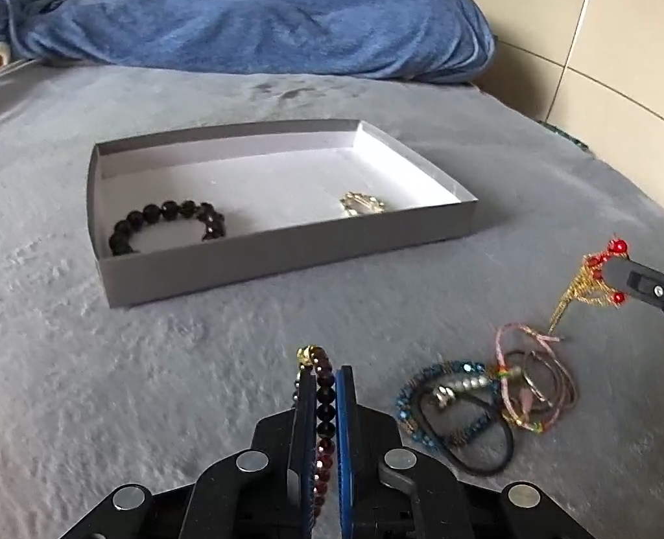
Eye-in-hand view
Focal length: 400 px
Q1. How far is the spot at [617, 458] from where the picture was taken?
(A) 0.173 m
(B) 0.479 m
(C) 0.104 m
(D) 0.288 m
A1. A

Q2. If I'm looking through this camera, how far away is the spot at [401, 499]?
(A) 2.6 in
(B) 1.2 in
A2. A

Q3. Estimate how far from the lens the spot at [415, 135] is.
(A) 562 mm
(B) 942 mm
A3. A

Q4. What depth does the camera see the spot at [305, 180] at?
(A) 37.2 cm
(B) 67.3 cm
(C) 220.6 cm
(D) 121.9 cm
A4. A

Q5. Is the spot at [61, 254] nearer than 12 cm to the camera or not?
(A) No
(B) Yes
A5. A

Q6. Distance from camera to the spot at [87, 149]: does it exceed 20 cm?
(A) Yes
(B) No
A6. A

